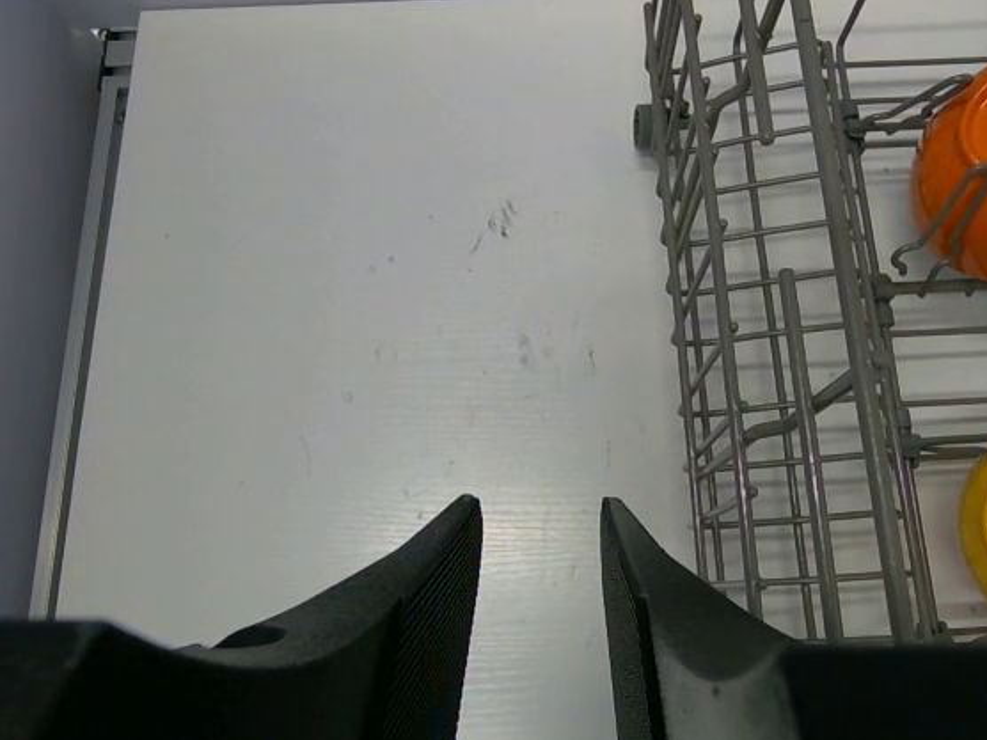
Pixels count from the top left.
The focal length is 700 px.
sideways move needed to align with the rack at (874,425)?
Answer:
7.4 cm to the right, more or less.
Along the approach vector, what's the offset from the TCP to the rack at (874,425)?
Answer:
Around 1.7 cm to go.
